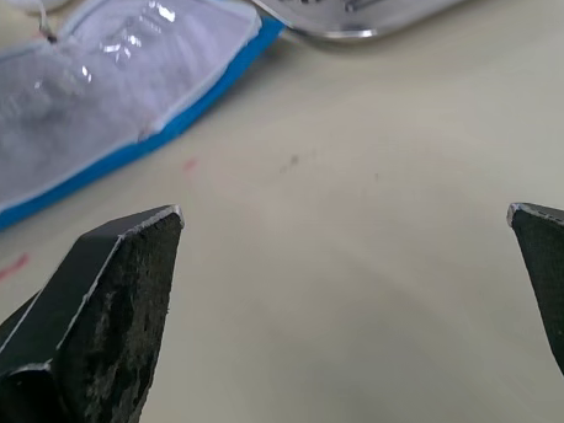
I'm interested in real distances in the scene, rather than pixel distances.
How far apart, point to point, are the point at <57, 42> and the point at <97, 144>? My estimate is 12.4cm.
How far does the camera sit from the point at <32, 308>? Estimated at 6.2cm.
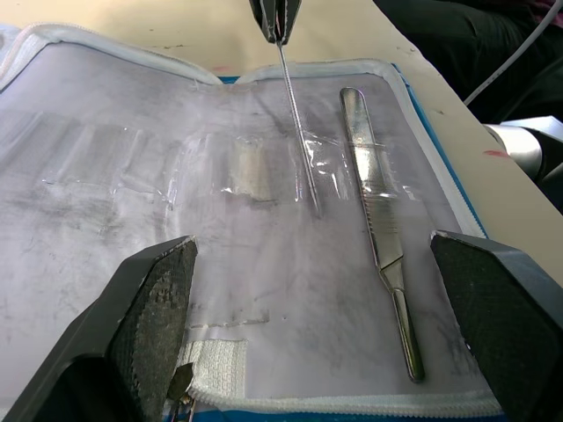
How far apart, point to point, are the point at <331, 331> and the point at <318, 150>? My estimate is 7.0cm.
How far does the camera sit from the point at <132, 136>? Estimated at 13.5cm.
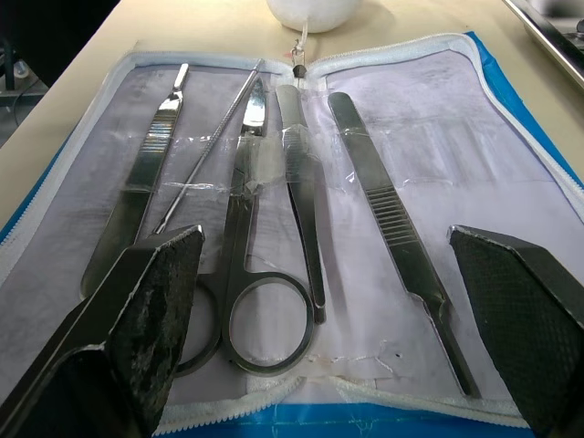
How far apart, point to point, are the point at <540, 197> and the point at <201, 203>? My estimate is 10.7cm.
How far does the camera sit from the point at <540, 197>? Estimated at 11.0cm.
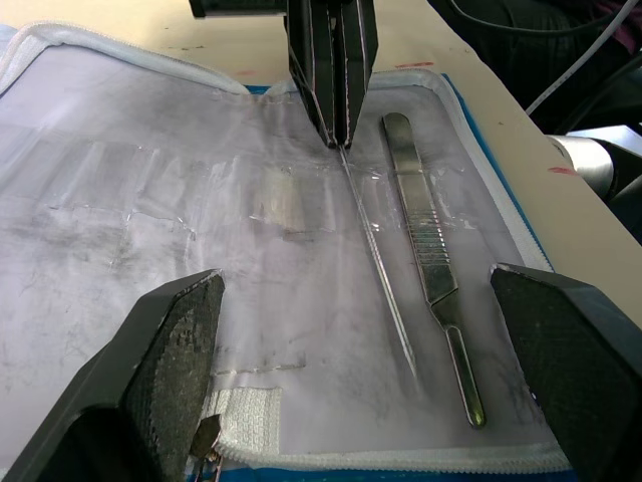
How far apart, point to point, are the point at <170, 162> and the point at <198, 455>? My estimate is 9.4cm.
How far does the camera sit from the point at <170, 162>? Estimated at 13.3cm.
